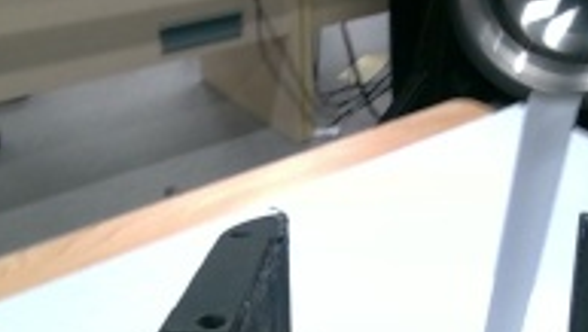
Measure pixel [345, 217] to pixel [446, 293], straight line. Give it in cm. Leave out the unit.
11.6

Estimate depth: pixel [379, 71]. Give it in cm. Leave out the unit.
227.1

Are the camera and pixel [318, 281] separated by more than 100 cm? (Y/N)
N

